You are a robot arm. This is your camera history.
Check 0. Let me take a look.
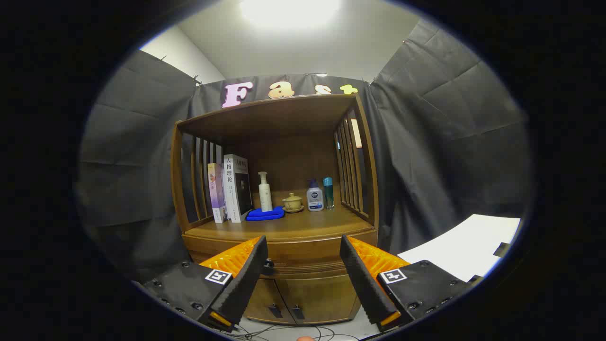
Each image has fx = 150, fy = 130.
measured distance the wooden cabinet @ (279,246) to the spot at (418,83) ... 132 centimetres.
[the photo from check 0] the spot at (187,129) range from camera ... 38 centimetres.
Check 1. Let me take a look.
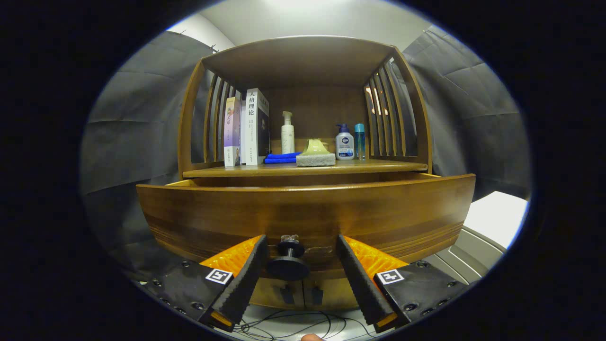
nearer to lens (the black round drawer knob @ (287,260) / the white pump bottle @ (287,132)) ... The black round drawer knob.
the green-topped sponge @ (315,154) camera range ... 28 centimetres.
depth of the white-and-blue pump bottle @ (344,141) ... 50 centimetres.
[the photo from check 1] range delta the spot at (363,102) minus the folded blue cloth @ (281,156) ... 12 centimetres.
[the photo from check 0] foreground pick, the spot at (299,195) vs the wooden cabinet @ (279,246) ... The wooden cabinet @ (279,246).
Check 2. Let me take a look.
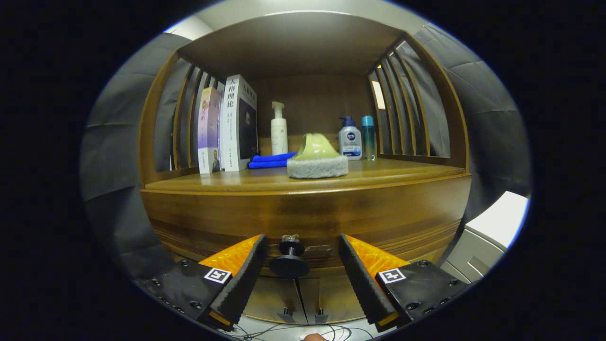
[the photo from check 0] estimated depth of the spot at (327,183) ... 60 centimetres.
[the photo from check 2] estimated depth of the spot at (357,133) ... 39 centimetres.
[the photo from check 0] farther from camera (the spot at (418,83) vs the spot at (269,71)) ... The spot at (269,71).
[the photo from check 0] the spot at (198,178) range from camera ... 46 centimetres.
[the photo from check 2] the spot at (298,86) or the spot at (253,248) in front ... The spot at (253,248).
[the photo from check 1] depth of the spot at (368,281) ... 6 centimetres.
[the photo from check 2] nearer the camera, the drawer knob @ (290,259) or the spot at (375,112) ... The drawer knob @ (290,259).
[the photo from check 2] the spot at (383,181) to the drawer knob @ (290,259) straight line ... 12 centimetres.
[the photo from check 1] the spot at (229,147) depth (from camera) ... 40 centimetres.
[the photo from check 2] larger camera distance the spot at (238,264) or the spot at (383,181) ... The spot at (383,181).
